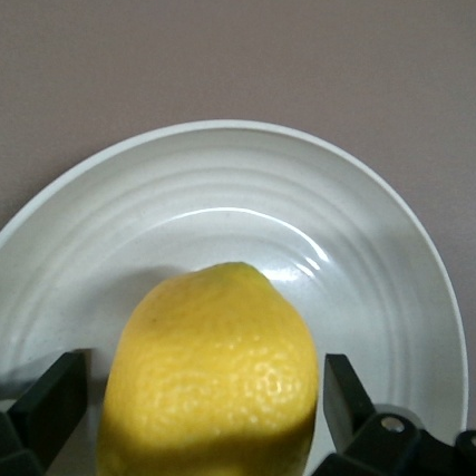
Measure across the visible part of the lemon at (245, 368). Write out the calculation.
Real size: about 5.6 cm
Opposite edges: (110, 368), (318, 368)
Size in the image = 318 - 110 = 208 px
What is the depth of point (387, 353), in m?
0.182
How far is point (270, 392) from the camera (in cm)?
10.5
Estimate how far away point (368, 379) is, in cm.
18.0
